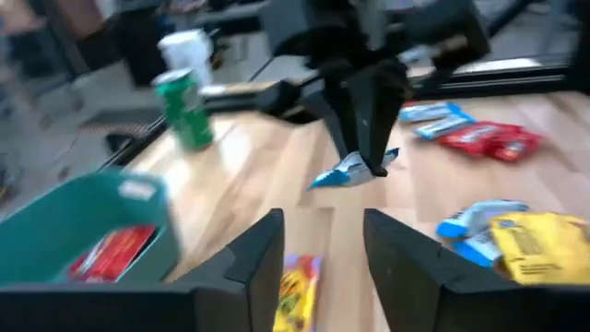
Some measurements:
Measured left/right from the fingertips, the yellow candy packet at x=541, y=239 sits 17.6cm right.
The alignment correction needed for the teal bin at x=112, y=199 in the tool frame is 22.3cm left and 9.3cm down.
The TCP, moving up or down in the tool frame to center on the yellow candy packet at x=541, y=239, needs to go 7.3cm down.
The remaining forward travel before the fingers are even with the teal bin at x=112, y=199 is 20.9cm.
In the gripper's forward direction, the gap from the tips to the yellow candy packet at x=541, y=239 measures 9.8cm.
